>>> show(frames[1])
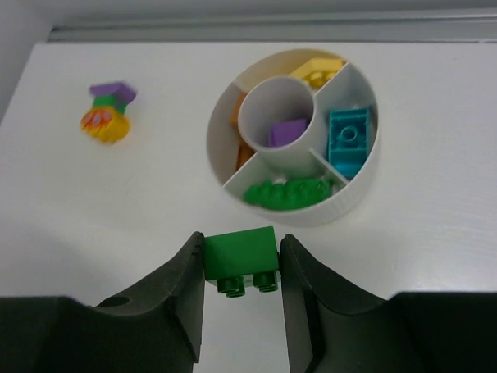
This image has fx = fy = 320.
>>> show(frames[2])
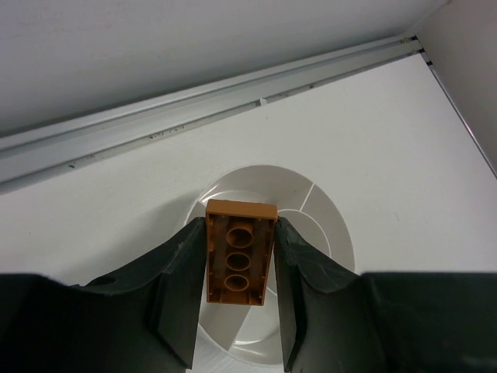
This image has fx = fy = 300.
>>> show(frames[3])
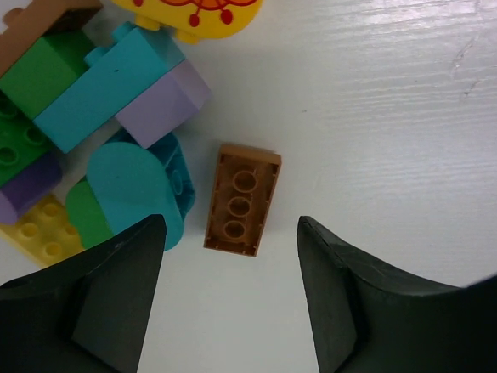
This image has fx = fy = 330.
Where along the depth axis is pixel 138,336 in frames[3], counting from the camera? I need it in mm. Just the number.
116
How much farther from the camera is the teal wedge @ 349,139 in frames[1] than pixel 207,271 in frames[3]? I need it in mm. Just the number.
51
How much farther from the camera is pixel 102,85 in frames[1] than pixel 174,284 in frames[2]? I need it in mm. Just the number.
377
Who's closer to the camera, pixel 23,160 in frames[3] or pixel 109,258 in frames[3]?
pixel 109,258 in frames[3]
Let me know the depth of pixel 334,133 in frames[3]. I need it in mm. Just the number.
169
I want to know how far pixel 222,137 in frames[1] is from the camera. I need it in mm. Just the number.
306
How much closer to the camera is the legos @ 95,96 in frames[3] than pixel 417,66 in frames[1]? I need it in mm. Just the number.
202
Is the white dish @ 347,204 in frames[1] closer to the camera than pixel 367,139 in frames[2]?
yep
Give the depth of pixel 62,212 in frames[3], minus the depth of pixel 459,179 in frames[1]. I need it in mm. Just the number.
-100
